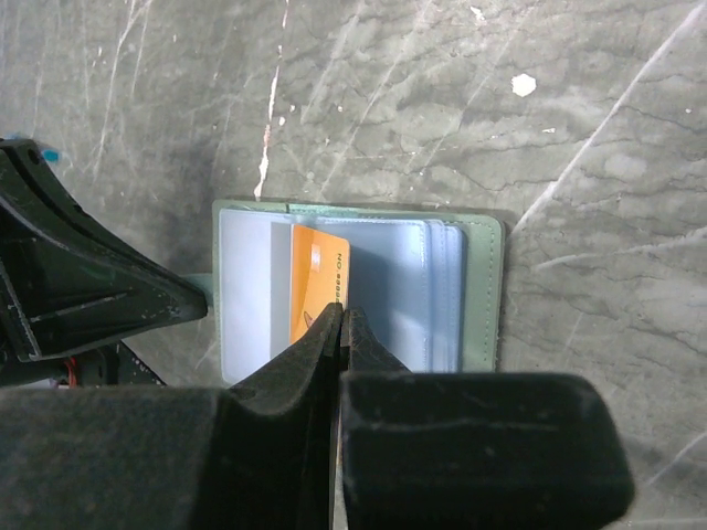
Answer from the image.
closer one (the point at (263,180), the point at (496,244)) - the point at (496,244)
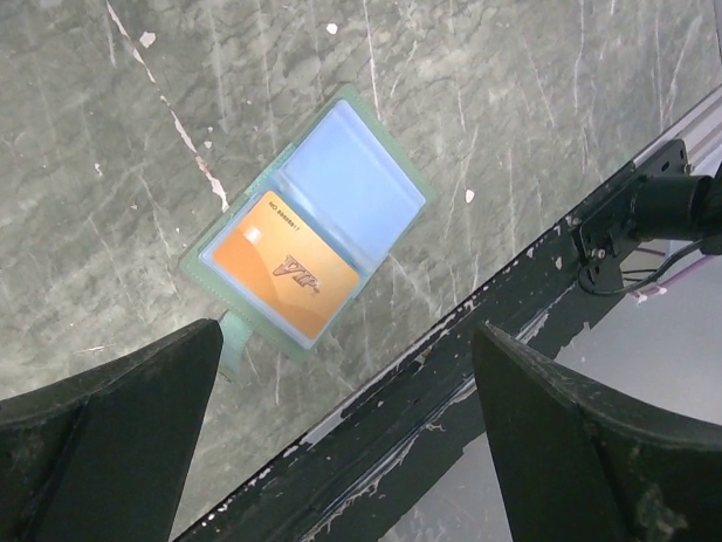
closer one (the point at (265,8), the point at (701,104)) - the point at (265,8)
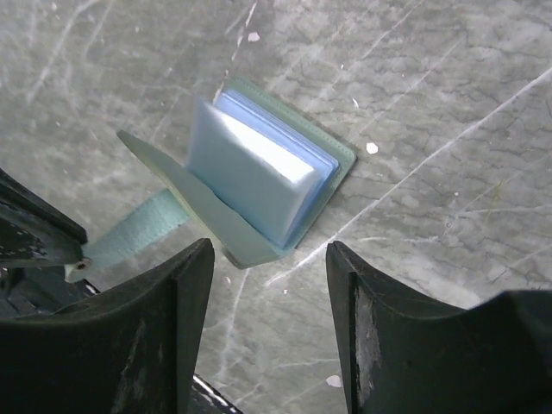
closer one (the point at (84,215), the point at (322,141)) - the point at (322,141)
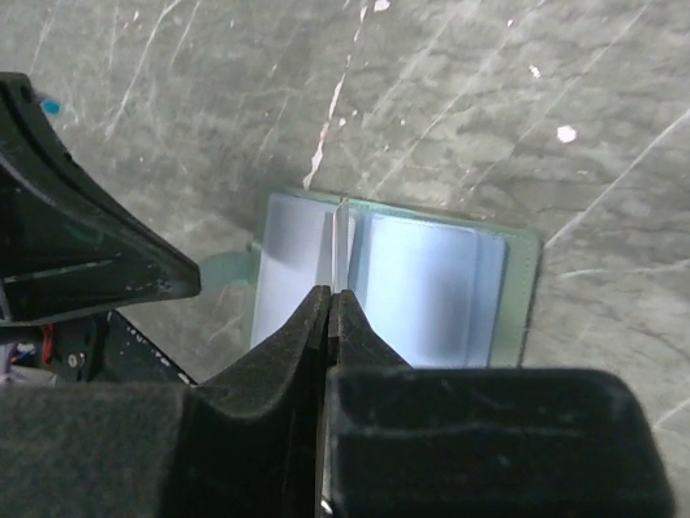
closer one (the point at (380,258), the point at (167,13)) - the point at (380,258)
